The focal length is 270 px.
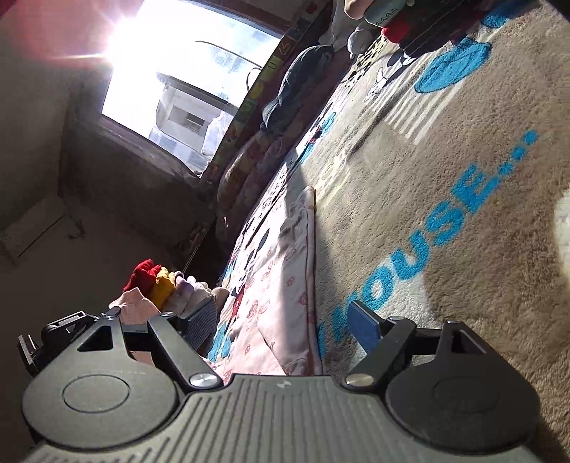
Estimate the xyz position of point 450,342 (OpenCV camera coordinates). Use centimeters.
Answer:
(5.2, 3.2, 6.6)

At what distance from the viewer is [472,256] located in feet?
0.34

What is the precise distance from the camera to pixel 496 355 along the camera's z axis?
0.05 m

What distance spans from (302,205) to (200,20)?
1907 millimetres

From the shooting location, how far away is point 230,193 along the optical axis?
5.376 ft

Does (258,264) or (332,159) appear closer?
(332,159)

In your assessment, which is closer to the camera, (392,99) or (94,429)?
(94,429)

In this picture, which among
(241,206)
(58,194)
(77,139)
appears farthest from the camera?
(58,194)

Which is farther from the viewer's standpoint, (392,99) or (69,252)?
(69,252)

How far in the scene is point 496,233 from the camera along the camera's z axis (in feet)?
0.31

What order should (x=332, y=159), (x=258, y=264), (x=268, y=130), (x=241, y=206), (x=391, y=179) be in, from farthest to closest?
(x=241, y=206) > (x=268, y=130) > (x=258, y=264) > (x=332, y=159) > (x=391, y=179)

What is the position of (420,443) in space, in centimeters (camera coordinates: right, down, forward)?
(2.5, 3.7, 3.3)

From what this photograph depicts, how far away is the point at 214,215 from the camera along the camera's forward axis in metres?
2.15

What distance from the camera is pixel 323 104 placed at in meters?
1.06

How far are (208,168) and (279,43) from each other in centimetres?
104.7

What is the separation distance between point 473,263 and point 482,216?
0.085 feet

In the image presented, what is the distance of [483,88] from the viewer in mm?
130

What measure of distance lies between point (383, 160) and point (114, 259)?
2.43 metres

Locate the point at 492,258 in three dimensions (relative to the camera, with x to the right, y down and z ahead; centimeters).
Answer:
(9.6, 0.8, 9.3)

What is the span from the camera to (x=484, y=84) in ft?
0.42

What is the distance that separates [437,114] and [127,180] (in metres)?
2.36

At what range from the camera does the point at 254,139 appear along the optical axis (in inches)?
57.62

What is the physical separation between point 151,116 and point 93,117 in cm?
59.8
